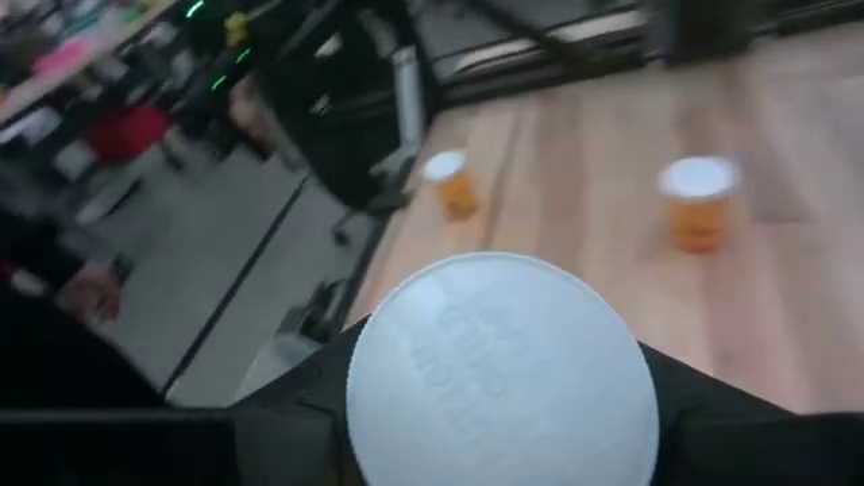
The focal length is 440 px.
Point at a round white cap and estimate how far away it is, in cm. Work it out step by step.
Location: (502, 397)
Endpoints: (350, 369), (647, 369)
Apparent span = 647 - 350 = 297 px
Real span ≈ 4.6 cm
Distance from the camera = focal length · real span / apparent span = 440 · 4.6 / 297 = 6.8 cm
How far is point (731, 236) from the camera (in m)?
0.351
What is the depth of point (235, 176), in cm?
303.2
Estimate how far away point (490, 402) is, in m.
0.063
